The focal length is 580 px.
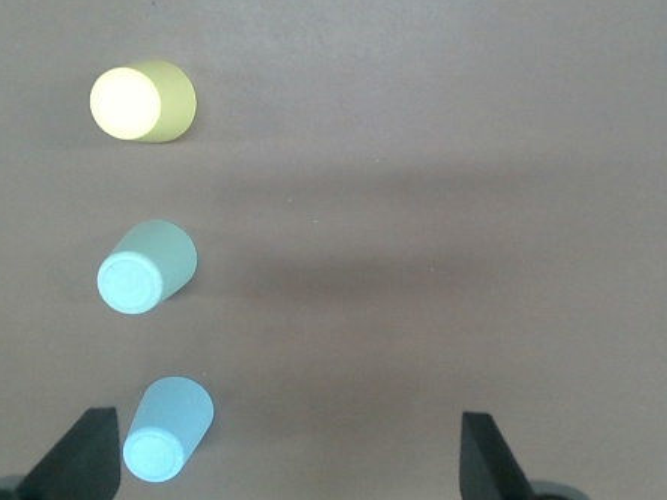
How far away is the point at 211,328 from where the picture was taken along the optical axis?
59.2 cm

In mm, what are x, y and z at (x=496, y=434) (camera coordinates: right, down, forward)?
(41, 46, 147)

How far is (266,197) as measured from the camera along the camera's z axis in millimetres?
555

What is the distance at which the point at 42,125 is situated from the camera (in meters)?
0.54

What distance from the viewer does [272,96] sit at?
0.53 meters

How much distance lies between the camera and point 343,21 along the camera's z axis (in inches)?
20.11

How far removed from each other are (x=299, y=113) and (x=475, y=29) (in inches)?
6.94

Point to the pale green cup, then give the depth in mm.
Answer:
(146,266), 483 mm

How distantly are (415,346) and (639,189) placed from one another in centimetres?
26.4

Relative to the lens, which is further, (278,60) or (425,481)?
(425,481)

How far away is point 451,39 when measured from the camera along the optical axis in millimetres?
514

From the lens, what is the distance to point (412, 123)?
1.753 feet

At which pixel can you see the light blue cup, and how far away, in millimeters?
(169, 427), 539 millimeters

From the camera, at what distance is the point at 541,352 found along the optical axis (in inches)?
23.39

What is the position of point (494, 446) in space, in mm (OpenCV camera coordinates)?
(35, 43, 129)

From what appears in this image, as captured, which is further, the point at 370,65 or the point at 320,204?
the point at 320,204

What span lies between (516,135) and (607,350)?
9.50 inches

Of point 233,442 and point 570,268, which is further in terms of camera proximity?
point 233,442

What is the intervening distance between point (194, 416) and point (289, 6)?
1.304 feet

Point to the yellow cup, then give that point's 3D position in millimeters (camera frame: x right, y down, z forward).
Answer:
(143, 104), at (-149, -115, 450)
